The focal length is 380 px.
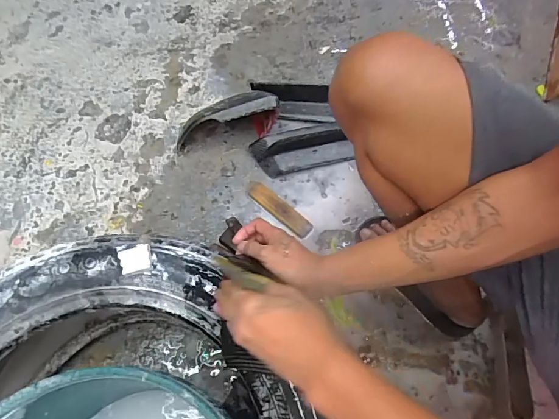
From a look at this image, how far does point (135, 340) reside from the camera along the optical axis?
2.230 feet

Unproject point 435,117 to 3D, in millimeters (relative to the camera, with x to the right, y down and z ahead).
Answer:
(149, -88, 360)

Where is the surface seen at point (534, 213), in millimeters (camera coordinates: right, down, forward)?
(224, 3, 330)

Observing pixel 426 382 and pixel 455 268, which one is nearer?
pixel 455 268

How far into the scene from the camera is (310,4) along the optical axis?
1.040m

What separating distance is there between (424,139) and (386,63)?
0.269 feet

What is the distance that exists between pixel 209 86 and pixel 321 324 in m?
0.768

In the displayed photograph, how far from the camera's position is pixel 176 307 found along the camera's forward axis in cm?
49.2

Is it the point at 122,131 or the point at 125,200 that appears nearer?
the point at 125,200

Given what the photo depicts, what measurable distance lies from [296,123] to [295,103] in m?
0.046

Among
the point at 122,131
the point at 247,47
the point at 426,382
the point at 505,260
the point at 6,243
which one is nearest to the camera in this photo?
the point at 505,260

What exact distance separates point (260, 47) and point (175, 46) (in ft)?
0.756

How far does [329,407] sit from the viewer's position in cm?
31.2

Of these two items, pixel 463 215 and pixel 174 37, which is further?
pixel 174 37

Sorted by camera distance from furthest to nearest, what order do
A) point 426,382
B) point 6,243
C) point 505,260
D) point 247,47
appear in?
point 247,47, point 6,243, point 426,382, point 505,260

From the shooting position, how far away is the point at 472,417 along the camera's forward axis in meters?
0.610

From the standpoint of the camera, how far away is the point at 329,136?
788 mm

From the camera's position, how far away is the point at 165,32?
3.432 ft

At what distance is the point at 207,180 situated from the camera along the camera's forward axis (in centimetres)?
82.7

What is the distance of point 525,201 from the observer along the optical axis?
1.096ft

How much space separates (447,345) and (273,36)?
84.8 centimetres

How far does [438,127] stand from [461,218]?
0.298 ft

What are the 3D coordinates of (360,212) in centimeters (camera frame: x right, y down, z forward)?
(16.6, 0.6, 77.5)
